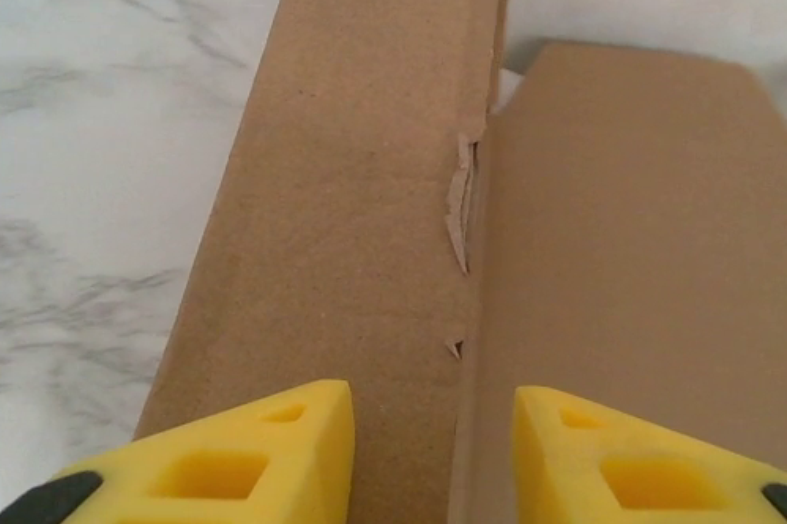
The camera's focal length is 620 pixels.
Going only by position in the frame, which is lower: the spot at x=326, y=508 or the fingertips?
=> the spot at x=326, y=508
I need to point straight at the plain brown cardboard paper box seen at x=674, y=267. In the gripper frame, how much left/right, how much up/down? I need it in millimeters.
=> right: 117 millimeters and down: 96 millimeters
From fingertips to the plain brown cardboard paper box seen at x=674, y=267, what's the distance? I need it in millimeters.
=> approx. 242 millimeters
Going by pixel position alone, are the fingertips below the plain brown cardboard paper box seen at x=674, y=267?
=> yes
